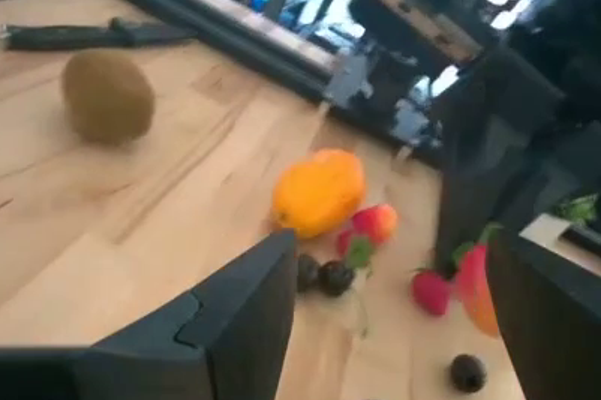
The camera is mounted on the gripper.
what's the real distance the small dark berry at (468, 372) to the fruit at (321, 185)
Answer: 0.163 m
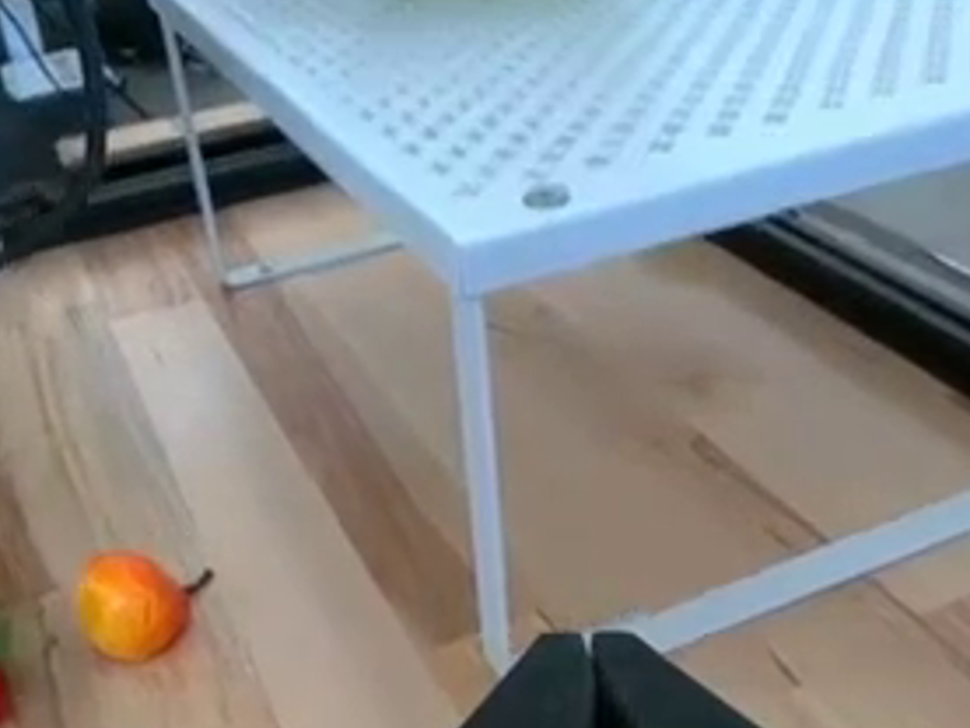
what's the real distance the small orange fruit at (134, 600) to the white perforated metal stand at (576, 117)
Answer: 0.182 m
